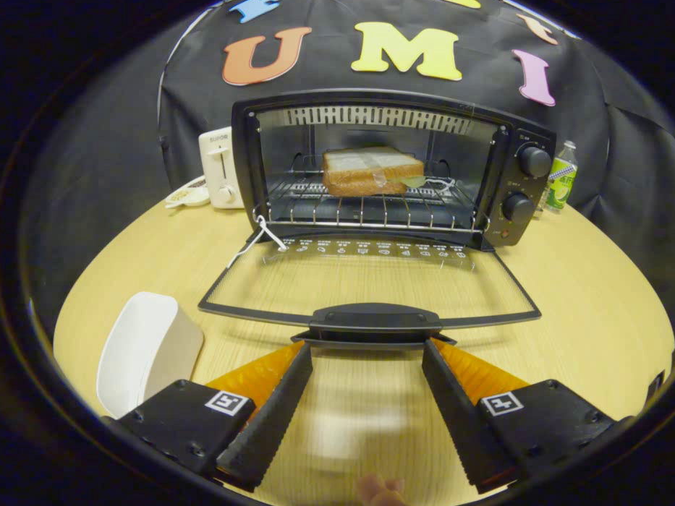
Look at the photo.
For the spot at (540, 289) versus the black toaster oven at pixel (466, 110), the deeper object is the spot at (540, 289).
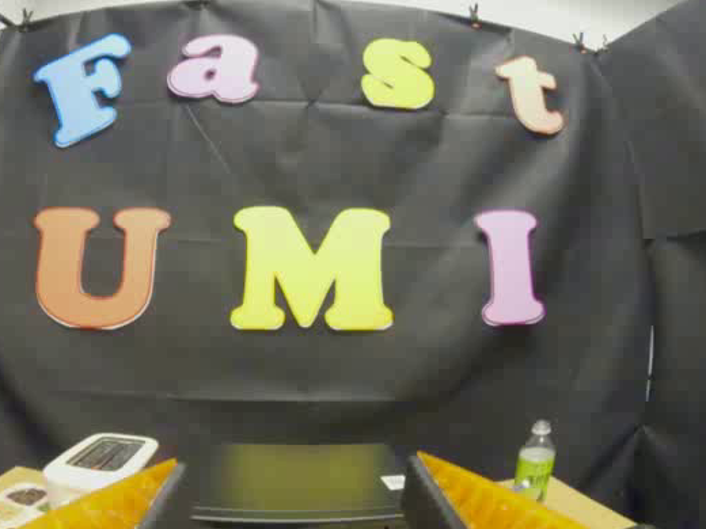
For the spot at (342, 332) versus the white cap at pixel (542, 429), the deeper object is the spot at (342, 332).
